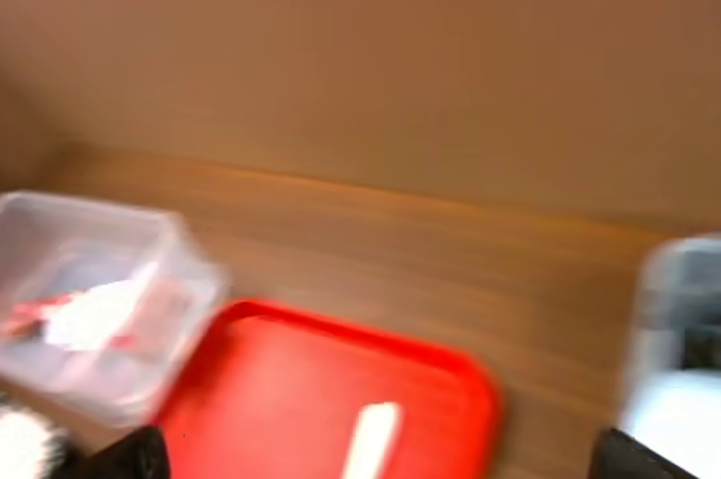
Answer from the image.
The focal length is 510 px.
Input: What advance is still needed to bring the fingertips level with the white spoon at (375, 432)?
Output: 23.6 centimeters.
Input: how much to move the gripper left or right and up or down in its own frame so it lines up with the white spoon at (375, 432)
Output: 0.5 centimeters to the left / 21.3 centimeters down.
